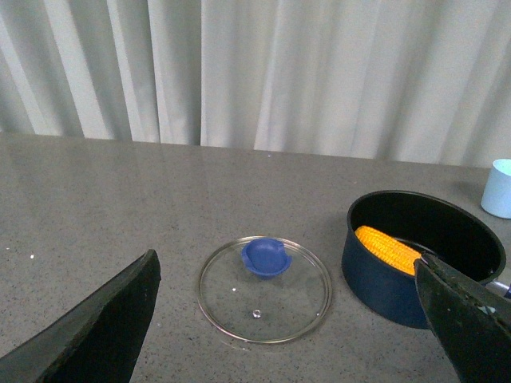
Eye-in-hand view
**Question:** Is the lid near <256, 305> still farther away than 8.6 cm along the line the tool tip is pointing? (yes/no)
**Answer:** Yes

